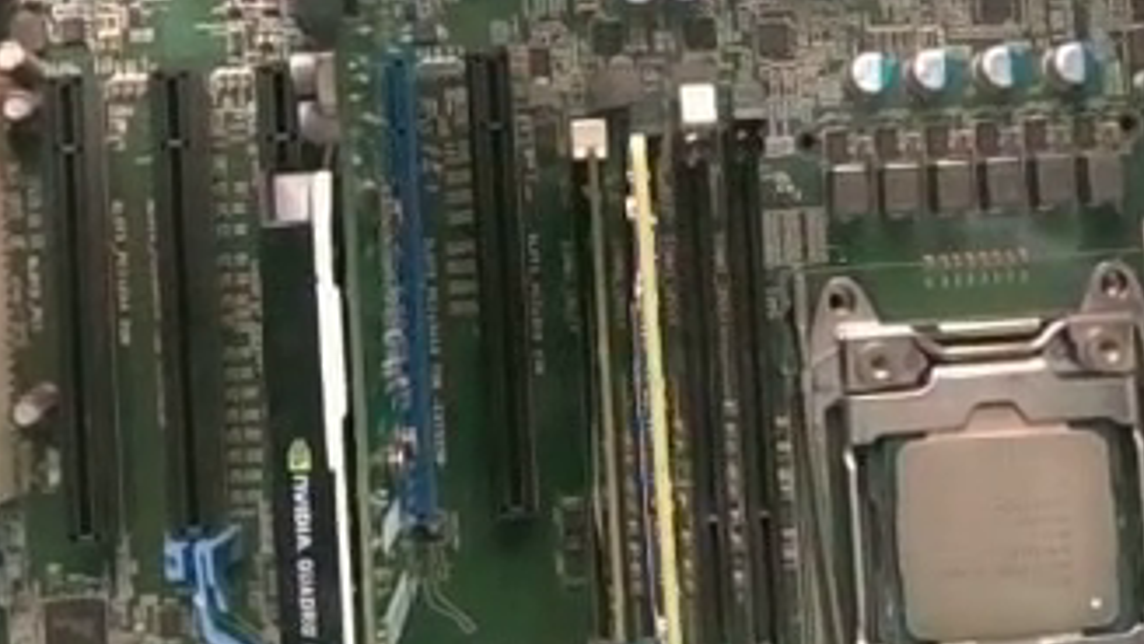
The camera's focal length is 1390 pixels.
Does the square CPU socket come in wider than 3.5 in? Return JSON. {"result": false}
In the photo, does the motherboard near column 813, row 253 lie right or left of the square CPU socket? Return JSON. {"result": "left"}
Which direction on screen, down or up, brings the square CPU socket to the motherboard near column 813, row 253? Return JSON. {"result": "up"}
